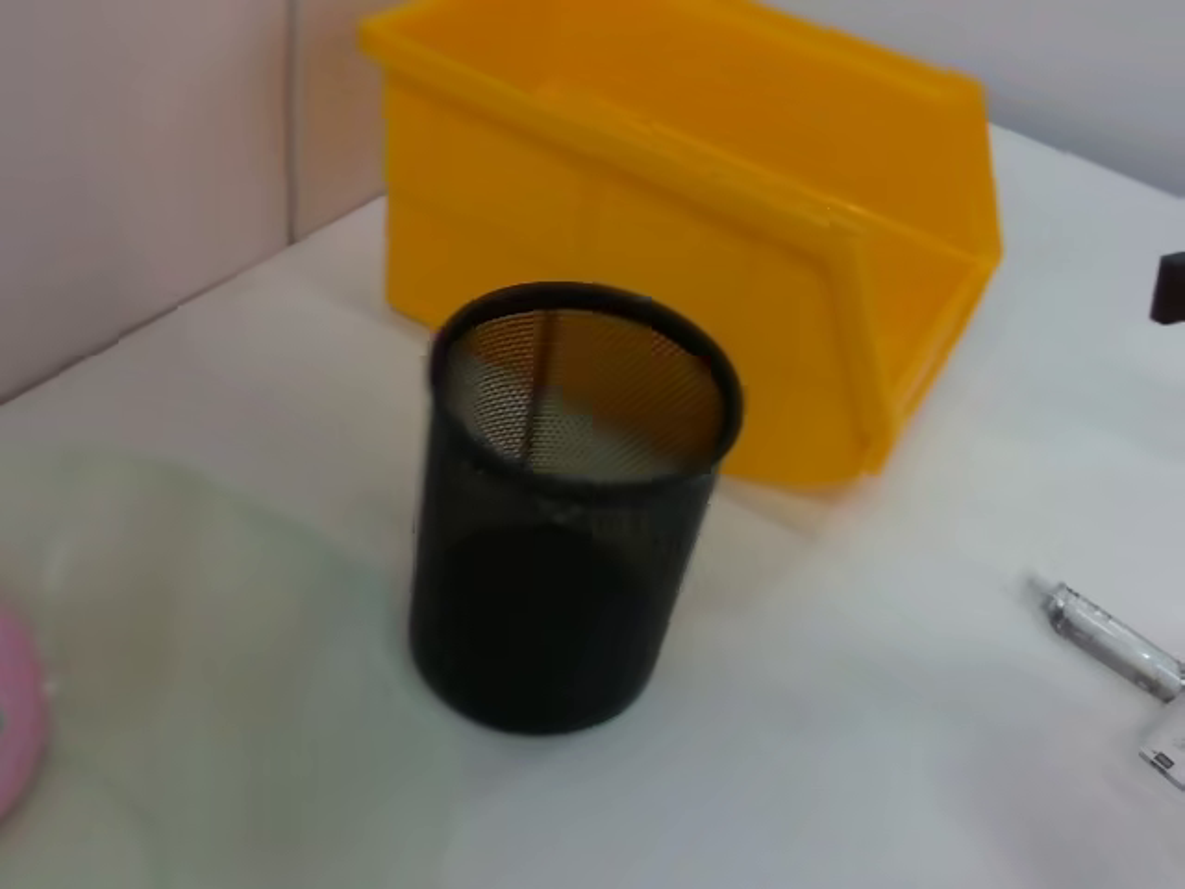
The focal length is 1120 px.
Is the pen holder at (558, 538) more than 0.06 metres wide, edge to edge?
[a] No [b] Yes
[b] Yes
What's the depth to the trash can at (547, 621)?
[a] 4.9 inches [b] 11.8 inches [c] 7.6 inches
[b] 11.8 inches
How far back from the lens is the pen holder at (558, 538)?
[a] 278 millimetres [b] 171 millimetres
[a] 278 millimetres
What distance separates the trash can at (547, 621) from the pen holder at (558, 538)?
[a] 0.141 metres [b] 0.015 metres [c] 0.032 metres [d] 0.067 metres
[c] 0.032 metres
